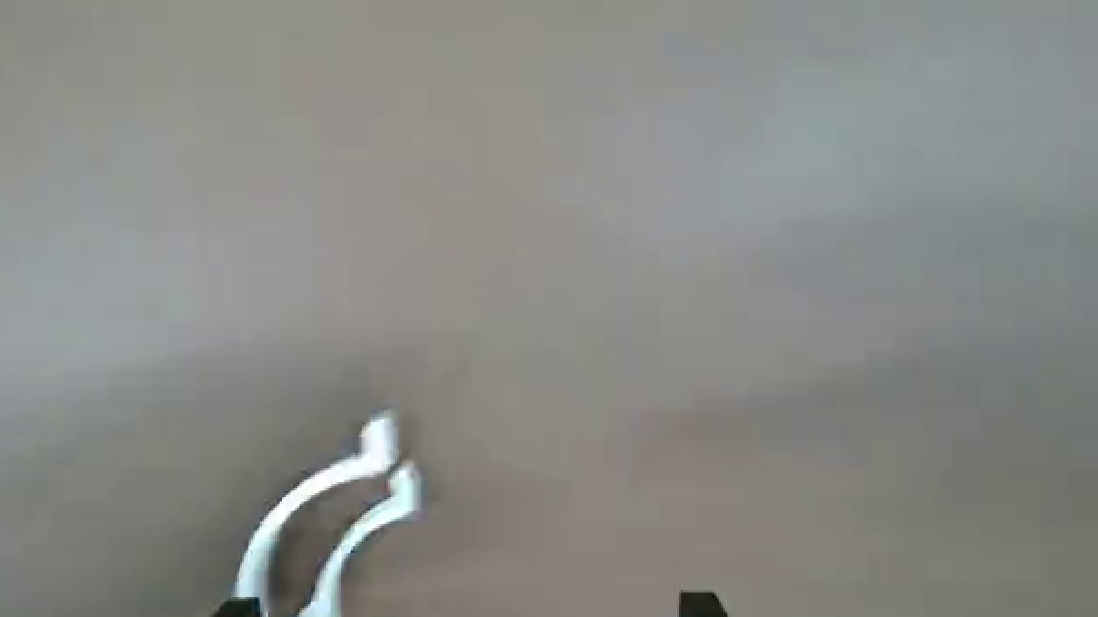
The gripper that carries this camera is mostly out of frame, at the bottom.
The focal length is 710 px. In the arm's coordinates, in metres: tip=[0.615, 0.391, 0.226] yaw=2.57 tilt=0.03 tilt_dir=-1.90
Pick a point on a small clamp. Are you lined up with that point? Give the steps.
Small clamp: at (332, 588)
Going straight down, the gripper lands at: (507, 418)
Error right in the image ≈ -0.097 m
Error up in the image ≈ -0.093 m
Image right, in the arm's axes = (cos(yaw), sin(yaw)) = (cos(2.57), sin(2.57)) = (-0.841, 0.541)
Image up, in the arm's axes = (-sin(yaw), cos(yaw)) = (-0.541, -0.841)
Move = error right × image right + error up × image up = -0.097 × (-0.841, 0.541) + (-0.093) × (-0.541, -0.841) = (0.132, 0.026) m
Goal = tip + move = (0.615, 0.391) + (0.132, 0.026) = (0.747, 0.417) m
Distance to move = √(0.132² + 0.026²) = 0.135 m
Lined up (within 0.02 m)? 0.135 ≥ 0.02, so no
